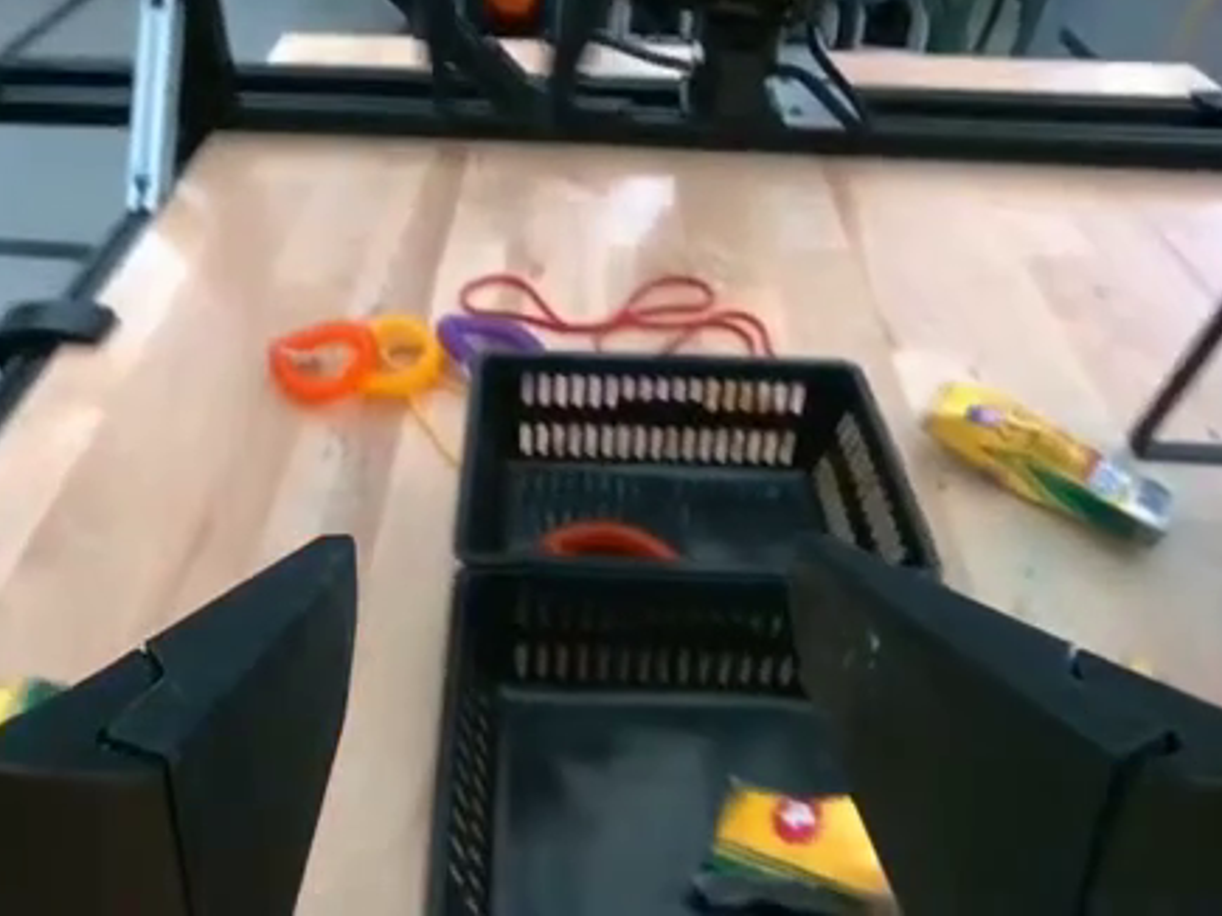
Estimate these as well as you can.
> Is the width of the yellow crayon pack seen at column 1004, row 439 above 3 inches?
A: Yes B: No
B
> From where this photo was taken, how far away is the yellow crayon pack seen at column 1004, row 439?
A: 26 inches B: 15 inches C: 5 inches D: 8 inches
B
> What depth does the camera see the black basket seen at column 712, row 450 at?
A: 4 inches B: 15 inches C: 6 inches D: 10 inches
B
